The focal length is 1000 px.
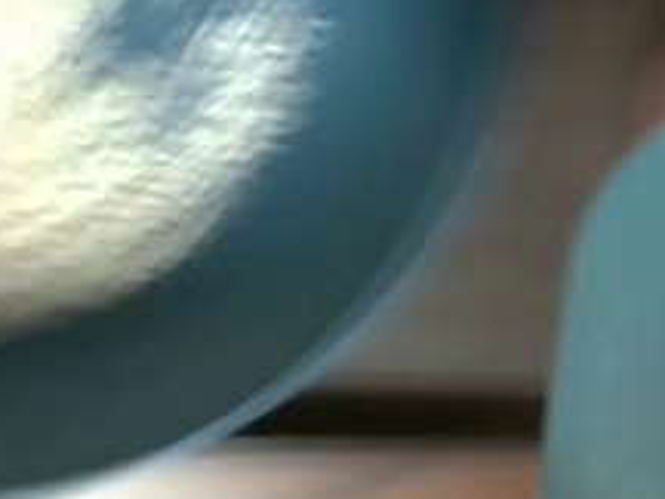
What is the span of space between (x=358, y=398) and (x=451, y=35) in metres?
0.098

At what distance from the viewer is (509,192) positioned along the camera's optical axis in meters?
0.246

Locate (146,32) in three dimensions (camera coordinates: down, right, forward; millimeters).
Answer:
(-43, -36, 210)

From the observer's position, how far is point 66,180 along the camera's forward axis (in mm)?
213

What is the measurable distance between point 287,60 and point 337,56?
10 millimetres

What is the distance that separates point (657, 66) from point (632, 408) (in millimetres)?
180

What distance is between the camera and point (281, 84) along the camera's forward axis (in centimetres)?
22.0

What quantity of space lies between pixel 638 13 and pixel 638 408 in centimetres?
17.9

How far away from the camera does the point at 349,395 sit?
252 mm

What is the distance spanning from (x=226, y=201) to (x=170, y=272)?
0.019 m

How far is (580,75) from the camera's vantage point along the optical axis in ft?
0.795

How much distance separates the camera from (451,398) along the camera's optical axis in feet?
0.851

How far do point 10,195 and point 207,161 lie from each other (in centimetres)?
3.8

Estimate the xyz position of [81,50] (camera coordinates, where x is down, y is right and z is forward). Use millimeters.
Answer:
(-39, -47, 207)

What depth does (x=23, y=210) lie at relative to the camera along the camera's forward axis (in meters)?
0.212

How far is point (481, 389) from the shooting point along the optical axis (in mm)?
261

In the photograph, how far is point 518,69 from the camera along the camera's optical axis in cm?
23.8

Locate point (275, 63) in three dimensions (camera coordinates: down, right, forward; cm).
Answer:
(-3.9, -1.1, 21.8)
